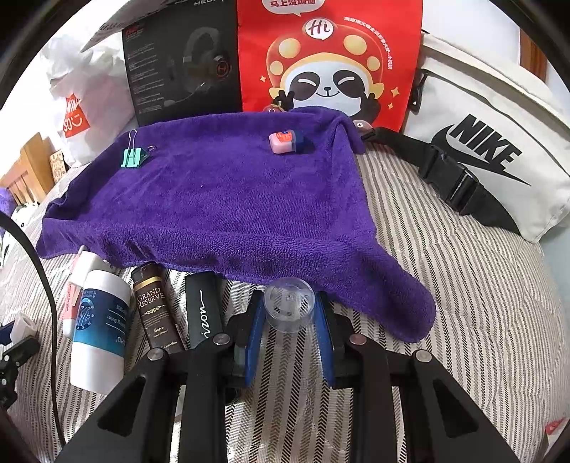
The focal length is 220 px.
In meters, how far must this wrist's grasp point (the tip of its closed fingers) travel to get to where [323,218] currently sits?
0.069

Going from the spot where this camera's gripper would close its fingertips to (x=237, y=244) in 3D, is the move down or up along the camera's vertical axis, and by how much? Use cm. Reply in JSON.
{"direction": "up", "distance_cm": 3.5}

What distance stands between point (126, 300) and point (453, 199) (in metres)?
0.298

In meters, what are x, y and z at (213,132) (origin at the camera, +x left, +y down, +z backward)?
(0.099, -0.144, -0.250)

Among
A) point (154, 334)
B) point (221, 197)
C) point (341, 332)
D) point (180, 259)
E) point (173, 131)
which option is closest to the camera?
point (341, 332)

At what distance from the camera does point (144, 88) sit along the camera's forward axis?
0.233 m

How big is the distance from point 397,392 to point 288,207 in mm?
152

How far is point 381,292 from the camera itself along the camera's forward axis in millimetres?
106

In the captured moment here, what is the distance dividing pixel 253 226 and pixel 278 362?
0.314 feet

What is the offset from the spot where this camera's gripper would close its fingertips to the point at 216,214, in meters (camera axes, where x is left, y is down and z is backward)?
(0.059, -0.058, -0.038)

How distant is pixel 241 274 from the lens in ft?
0.412

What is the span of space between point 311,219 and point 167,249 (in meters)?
0.103

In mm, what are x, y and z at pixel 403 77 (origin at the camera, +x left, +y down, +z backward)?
(-145, -209, -190)

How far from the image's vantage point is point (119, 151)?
233mm

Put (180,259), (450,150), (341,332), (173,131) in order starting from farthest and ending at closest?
(173,131) > (450,150) > (180,259) > (341,332)

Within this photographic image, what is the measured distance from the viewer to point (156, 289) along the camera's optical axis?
11.8 cm

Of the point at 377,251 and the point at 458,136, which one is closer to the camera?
the point at 377,251

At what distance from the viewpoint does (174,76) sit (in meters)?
0.226

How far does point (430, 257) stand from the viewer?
0.148 metres

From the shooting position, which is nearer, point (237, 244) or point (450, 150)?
point (237, 244)

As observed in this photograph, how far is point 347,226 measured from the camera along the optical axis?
0.403 ft

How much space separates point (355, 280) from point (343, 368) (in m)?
0.053

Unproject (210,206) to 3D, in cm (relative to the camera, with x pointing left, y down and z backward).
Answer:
(6.6, -3.0, -17.3)

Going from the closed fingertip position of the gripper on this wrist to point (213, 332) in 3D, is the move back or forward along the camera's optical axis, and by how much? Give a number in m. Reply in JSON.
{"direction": "back", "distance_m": 0.025}

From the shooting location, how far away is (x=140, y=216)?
16.8 cm

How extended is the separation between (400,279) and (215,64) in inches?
13.09

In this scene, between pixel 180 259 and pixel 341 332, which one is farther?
pixel 180 259
